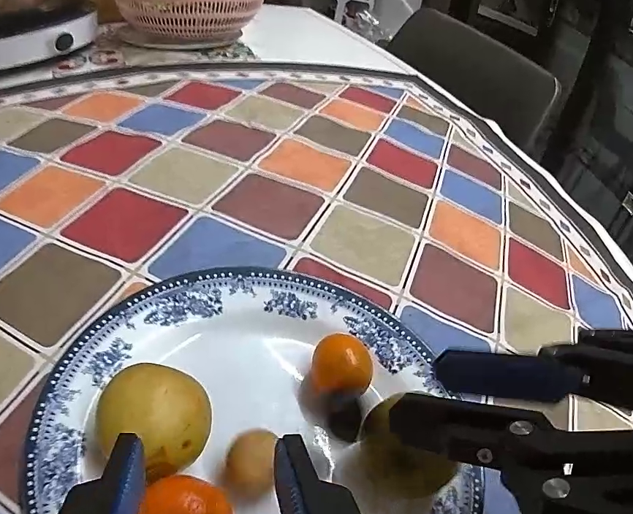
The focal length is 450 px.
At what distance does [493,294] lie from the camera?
324 mm

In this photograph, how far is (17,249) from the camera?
249mm

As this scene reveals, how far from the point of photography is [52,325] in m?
0.214

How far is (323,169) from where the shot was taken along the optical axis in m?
0.392

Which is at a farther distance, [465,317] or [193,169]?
[193,169]

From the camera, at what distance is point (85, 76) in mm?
480

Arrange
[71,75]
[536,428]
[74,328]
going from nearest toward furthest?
[536,428] → [74,328] → [71,75]

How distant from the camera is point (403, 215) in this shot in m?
0.367

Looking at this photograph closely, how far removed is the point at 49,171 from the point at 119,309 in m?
0.183

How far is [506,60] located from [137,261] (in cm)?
69.6

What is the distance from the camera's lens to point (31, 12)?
0.446 metres

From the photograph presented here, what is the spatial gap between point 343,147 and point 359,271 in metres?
0.174

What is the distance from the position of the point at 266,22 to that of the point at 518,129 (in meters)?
0.501

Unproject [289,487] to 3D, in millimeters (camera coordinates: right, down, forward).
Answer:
(-4, 50, 89)

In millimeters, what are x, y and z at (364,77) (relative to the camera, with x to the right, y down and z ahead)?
(82, -267, 634)

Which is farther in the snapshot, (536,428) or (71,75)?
(71,75)

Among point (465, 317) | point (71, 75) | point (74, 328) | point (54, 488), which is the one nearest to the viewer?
point (54, 488)

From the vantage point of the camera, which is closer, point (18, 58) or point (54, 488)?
point (54, 488)

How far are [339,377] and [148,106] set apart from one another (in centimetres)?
35.8

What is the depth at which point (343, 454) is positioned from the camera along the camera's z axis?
7.85 inches

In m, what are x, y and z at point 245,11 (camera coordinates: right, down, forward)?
(-0.079, -0.359, 0.578)

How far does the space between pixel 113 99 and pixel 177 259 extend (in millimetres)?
269

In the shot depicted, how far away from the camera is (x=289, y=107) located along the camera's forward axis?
48.1cm
